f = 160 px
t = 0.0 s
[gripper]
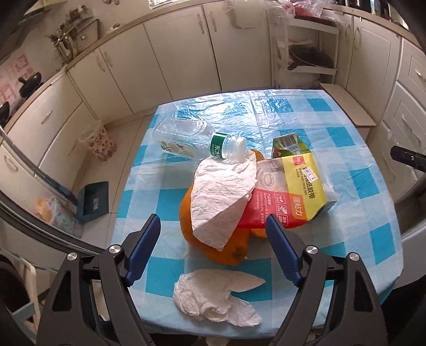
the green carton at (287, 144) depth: 22.2 centimeters
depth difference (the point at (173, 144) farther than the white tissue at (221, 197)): 11.4 centimeters
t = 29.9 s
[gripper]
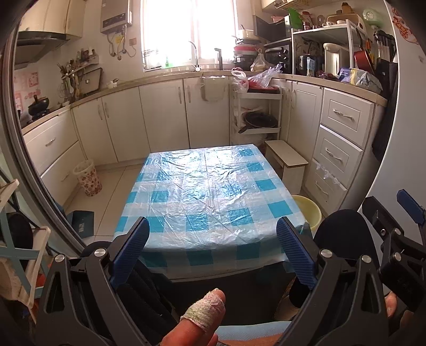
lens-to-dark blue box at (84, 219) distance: 88.5 centimeters
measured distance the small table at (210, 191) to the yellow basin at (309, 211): 49.7 centimeters
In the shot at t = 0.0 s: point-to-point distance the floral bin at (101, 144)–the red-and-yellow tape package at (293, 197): 116.6 centimeters
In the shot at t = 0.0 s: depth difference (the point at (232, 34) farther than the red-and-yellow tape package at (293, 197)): 53.9 centimeters
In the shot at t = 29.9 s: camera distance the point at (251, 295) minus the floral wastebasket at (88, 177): -48.4 centimeters
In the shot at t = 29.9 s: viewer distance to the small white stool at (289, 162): 92.3 centimeters
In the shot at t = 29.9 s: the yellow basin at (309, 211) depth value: 64.9 centimeters
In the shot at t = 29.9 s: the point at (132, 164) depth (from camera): 146.7 centimeters
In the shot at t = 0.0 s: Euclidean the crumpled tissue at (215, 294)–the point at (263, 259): 7.3 centimeters
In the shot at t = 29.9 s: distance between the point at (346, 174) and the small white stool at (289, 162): 38.0 centimeters
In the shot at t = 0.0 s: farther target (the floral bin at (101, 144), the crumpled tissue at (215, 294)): the floral bin
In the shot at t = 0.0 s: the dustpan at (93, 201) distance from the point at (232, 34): 132.5 centimeters
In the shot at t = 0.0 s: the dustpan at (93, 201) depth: 82.0 centimeters
